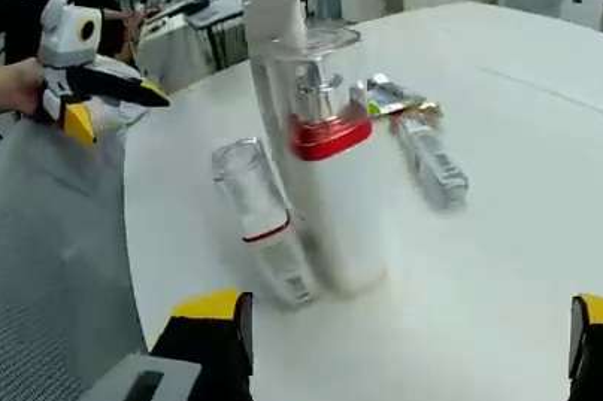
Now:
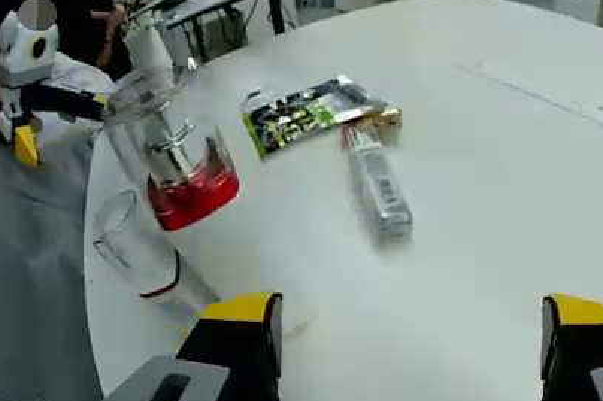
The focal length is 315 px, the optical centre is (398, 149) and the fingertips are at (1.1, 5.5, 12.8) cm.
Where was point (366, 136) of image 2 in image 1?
[415, 122]
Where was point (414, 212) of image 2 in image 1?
[469, 179]
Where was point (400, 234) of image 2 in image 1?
[457, 198]
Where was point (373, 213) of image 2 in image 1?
[433, 182]
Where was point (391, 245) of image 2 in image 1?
[450, 207]
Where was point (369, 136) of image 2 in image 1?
[418, 122]
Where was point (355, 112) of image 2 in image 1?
[397, 105]
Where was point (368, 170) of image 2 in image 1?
[424, 148]
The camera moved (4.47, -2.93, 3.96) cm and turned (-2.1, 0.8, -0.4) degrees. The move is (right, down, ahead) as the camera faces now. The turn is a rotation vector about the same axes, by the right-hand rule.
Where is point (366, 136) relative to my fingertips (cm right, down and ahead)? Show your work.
In image 1: (415, 122)
Lens distortion: small
Corrected for the turn = (415, 122) rotated by (2.1, -0.8, 0.4) degrees = (411, 110)
Disparity in x = 411 - 366 = 45 px
Pixels from centre = 411 - 398 = 13 px
Depth = (focal length * move right - pixels from centre * move ahead) / disparity = (315 * 4.47 - 13 * 3.96) / 45 = (1408.05 - 51.48) / 45 = 1356.57 / 45 = 30.1 cm
Right of the camera = (x - centre x) * depth / focal length = (366 - 398) * 30.1 / 315 = -3.1 cm
Down from the camera = (y - centre y) * depth / focal length = (136 - 149) * 30.1 / 315 = -1.2 cm
From the fingertips = (right, down, depth) - fingertips = (-3.1, -1.2, 30.1) - (1.1, 5.5, 12.8) = (-4.2, -6.7, 17.3) cm
Between the fingers? no
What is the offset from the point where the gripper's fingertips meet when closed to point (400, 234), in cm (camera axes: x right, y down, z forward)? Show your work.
In image 1: (457, 198)
Lens distortion: small
Corrected for the turn = (457, 198) rotated by (2.1, -0.8, 0.4) degrees = (452, 187)
Disparity in x = 452 - 400 = 52 px
Pixels from centre = 452 - 398 = 54 px
Depth = (focal length * move right - pixels from centre * move ahead) / disparity = (315 * 4.47 - 54 * 3.96) / 52 = (1408.05 - 213.84) / 52 = 1194.21 / 52 = 23.0 cm
Right of the camera: about 0.1 cm
Down from the camera: about 6.4 cm
From the fingertips = (right, down, depth) - fingertips = (0.1, 6.4, 23.0) - (1.1, 5.5, 12.8) = (-1.0, 0.9, 10.2) cm
Between the fingers? no
